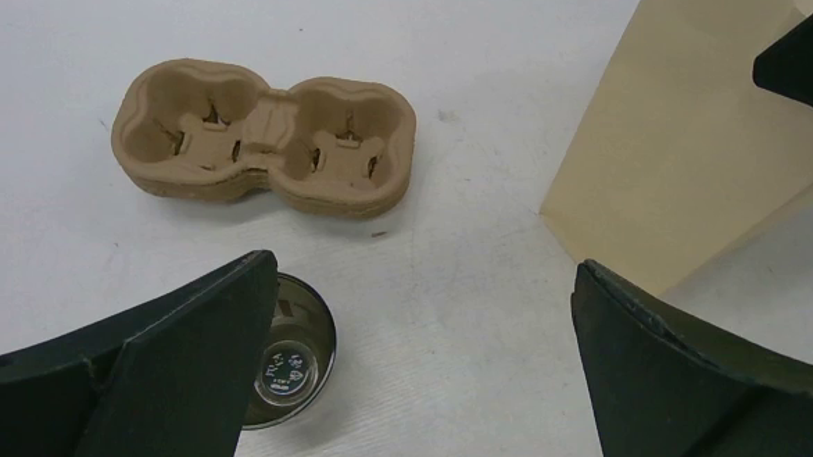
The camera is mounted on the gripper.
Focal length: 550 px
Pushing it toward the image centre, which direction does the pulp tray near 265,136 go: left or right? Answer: right
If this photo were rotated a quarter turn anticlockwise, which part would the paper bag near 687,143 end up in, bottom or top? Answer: top
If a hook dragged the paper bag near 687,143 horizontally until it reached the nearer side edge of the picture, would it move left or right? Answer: right
